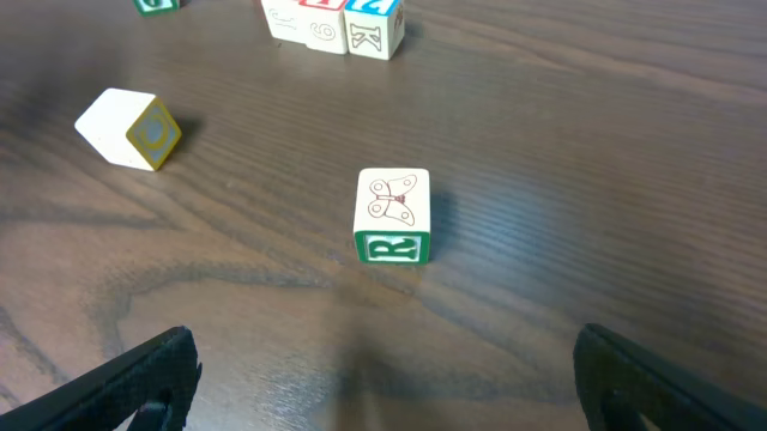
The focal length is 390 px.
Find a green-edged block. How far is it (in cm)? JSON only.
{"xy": [385, 246], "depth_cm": 15.9}
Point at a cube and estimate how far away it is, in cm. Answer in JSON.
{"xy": [328, 25], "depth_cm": 24.2}
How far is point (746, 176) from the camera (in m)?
0.187
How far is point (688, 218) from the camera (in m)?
0.176
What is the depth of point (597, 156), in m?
0.199
